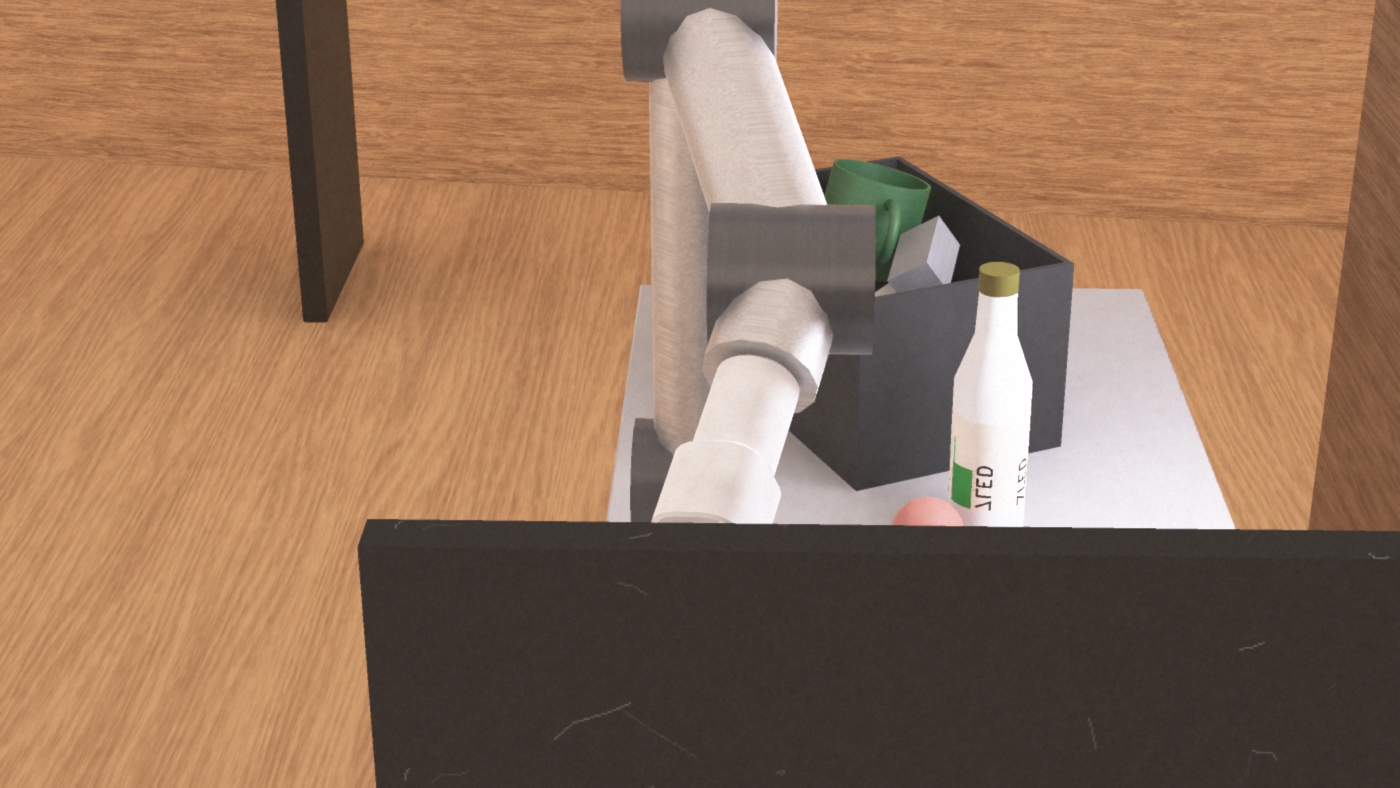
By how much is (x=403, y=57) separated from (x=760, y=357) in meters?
3.904

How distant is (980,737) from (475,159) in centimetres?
430.7

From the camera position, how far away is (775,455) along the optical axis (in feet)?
3.730

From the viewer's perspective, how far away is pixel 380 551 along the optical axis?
763mm

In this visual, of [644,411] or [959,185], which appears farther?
[959,185]

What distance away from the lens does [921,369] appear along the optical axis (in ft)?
6.023

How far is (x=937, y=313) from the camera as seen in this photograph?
182.0cm

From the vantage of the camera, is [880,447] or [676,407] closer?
[676,407]

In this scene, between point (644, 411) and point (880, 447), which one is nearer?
point (880, 447)

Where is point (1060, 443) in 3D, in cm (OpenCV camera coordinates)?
(31.1, 4.3, 193.0)

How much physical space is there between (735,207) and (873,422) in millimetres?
658

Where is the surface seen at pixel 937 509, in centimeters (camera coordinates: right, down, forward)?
(18.2, 8.8, 171.2)

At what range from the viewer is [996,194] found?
4.833 meters

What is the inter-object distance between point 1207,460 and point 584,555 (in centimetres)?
123.8

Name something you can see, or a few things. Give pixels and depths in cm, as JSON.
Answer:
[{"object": "bottle", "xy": [991, 410], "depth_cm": 170.2}]

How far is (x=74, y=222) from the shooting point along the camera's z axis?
15.778 feet

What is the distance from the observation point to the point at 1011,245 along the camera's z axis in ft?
6.350

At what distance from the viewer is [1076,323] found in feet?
7.133
